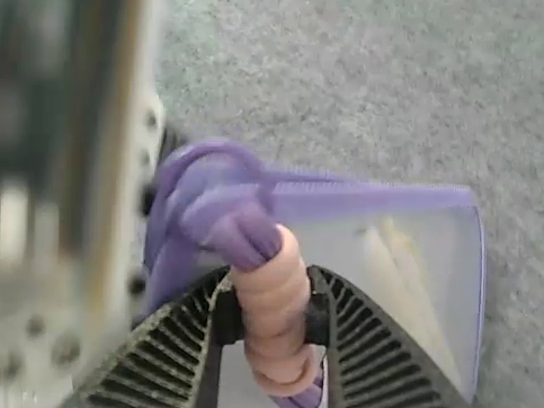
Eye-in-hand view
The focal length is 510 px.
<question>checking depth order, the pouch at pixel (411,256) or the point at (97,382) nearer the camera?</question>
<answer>point at (97,382)</answer>
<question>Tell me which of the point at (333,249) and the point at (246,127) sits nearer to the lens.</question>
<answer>point at (333,249)</answer>
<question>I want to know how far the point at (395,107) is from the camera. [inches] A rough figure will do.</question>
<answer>15</answer>
